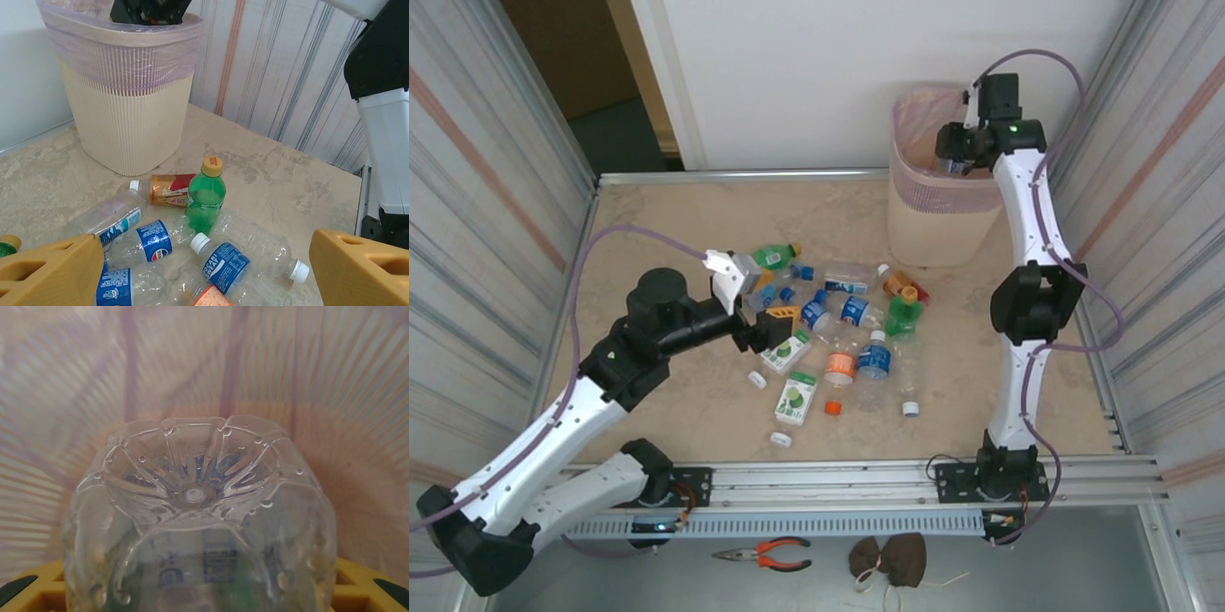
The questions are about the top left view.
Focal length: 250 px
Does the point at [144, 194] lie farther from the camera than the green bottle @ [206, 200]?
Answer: Yes
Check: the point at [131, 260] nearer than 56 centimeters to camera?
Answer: Yes
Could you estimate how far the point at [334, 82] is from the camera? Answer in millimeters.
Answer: 642 millimeters
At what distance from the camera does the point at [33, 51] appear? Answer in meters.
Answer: 0.590 meters
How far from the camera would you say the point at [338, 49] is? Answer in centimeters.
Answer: 60.6 centimeters
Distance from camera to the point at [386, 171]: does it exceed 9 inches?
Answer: Yes
